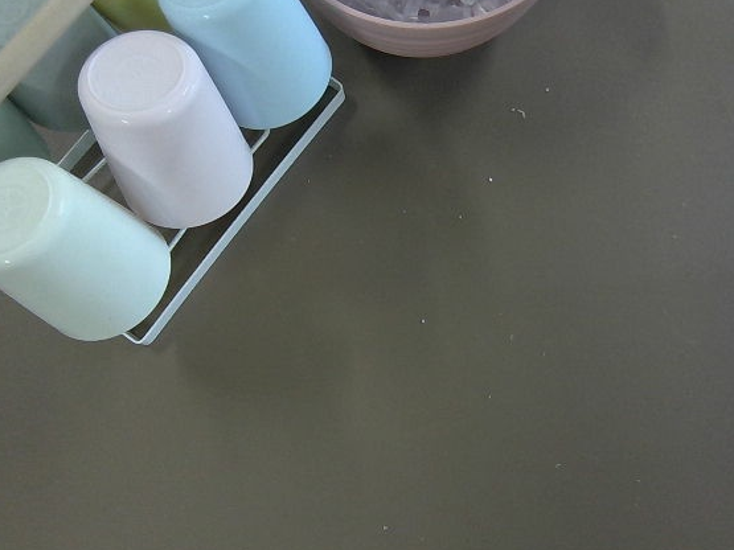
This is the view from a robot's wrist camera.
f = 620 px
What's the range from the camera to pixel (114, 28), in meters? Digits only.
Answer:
0.362
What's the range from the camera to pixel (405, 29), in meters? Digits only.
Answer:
0.357
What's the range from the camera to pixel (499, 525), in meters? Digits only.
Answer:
0.388
